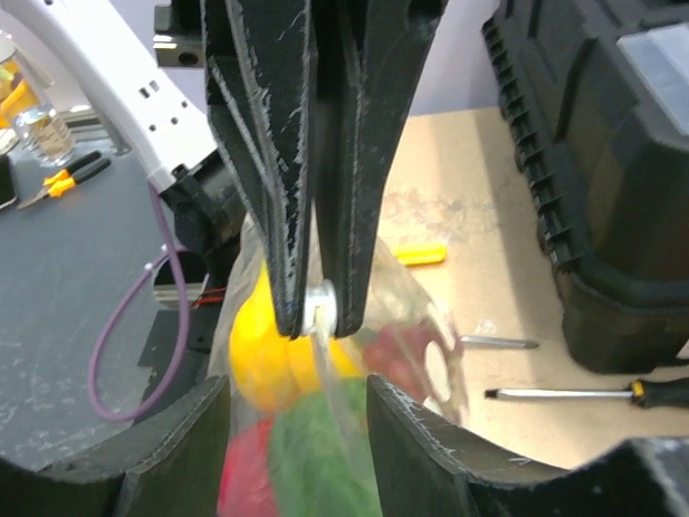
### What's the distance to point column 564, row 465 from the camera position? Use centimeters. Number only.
34.6

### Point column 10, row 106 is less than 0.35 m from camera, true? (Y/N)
N

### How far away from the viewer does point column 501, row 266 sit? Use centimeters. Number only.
47.0

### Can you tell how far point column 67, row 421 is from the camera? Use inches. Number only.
16.4

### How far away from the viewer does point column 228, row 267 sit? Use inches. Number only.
18.3

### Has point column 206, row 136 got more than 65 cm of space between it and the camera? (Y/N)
N

